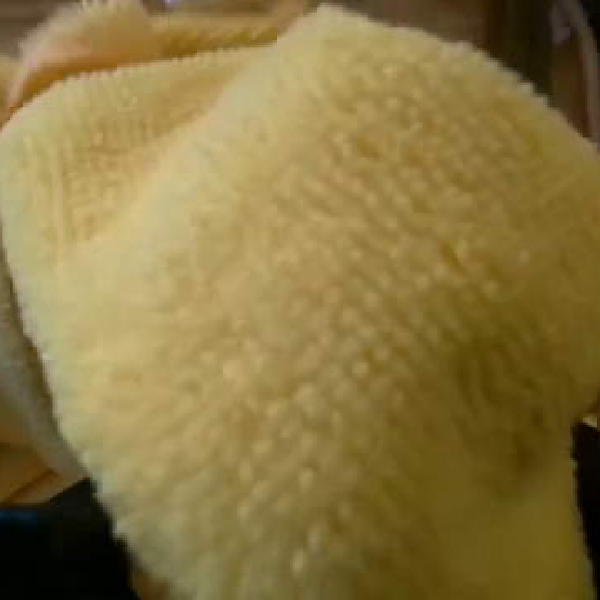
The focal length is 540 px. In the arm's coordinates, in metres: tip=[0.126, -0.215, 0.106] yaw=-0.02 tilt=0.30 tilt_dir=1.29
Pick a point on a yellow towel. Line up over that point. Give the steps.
Yellow towel: pixel (349, 274)
Spot straight below the gripper: (313, 325)
Error right in the picture ≈ -0.009 m, ignoring height (the point only appears right of the landing spot because of the viewpoint)
Error up in the picture ≈ 0.025 m
Picture right, in the arm's axes = (cos(yaw), sin(yaw)) = (cos(-0.02), sin(-0.02)) = (1.000, -0.020)
Picture up, in the arm's axes = (-sin(yaw), cos(yaw)) = (0.020, 1.000)
Move = error right × picture right + error up × picture up = -0.009 × (1.000, -0.020) + 0.025 × (0.020, 1.000) = (-0.008, 0.025) m
Target = tip + move = (0.126, -0.215) + (-0.008, 0.025) = (0.118, -0.190) m
Length of the move = √((-0.008)² + 0.025²) = 0.026 m
Lined up to begin with (within 0.02 m)? 0.026 ≥ 0.02, so no
